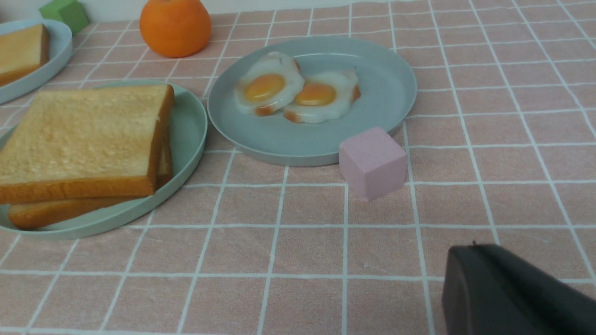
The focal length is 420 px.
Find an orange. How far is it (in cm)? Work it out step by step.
Position in the image: (174, 22)
Edge pixels: (139, 28), (211, 28)
Span in the image = 211 - 139 = 72 px
Real span ≈ 7.6 cm
Depth = focal length × real span / span in the image = 420 × 7.6 / 72 = 44.3 cm
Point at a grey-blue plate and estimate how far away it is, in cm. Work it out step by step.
Position in the image: (280, 142)
Edge pixels: (208, 101), (414, 101)
Span in the image = 414 - 208 = 206 px
Real span ≈ 18.3 cm
Depth = focal length × real span / span in the image = 420 × 18.3 / 206 = 37.3 cm
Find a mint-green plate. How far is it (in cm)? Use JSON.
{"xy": [108, 217], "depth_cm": 29.5}
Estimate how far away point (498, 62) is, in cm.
41.0
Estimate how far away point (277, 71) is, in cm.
41.5
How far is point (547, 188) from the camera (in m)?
0.294
